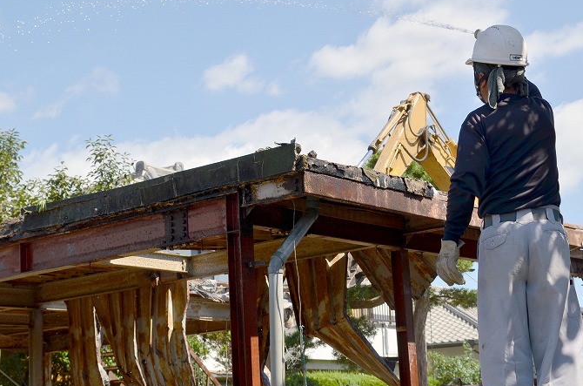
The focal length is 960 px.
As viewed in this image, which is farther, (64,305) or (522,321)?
(64,305)

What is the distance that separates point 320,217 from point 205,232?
4.62 feet

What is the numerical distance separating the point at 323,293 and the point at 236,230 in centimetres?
363

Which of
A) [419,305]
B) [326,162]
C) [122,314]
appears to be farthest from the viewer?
[419,305]

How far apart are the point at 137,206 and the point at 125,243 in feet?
1.43

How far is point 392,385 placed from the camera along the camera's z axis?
11.3m

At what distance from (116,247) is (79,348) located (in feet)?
16.6

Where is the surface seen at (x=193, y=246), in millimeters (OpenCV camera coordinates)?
(-1063, 576, 10402)

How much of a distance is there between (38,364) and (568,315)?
11101 mm

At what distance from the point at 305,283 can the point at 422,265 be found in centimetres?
149

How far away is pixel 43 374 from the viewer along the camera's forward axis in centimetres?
1483

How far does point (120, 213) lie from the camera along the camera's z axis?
8962mm

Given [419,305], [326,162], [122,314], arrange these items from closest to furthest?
1. [326,162]
2. [122,314]
3. [419,305]

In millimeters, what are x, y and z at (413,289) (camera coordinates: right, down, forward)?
(1544, 1220, 12061)

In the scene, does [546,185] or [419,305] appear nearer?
[546,185]

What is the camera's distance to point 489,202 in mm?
5040

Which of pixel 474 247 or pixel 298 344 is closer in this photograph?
pixel 474 247

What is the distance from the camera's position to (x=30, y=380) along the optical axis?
14326 mm

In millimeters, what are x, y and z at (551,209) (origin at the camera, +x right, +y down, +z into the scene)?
(1362, 87, 4997)

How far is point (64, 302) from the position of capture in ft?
46.8

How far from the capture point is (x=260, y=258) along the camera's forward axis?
36.8 feet

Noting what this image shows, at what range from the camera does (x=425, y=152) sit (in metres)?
14.1

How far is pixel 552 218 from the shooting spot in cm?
496
